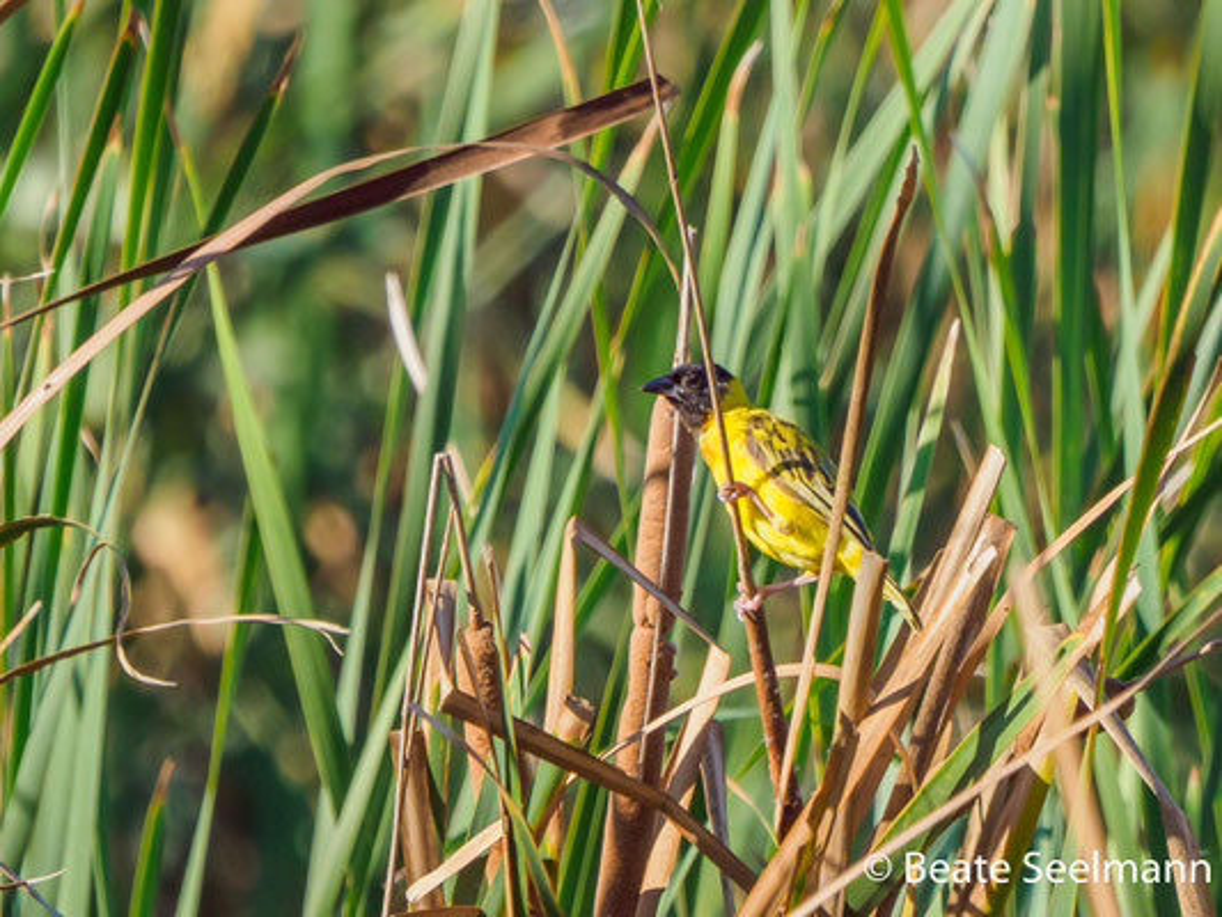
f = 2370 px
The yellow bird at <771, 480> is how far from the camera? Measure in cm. 92.6 centimetres
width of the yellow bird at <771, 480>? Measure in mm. 42 millimetres
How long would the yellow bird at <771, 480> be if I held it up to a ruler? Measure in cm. 13.8 centimetres
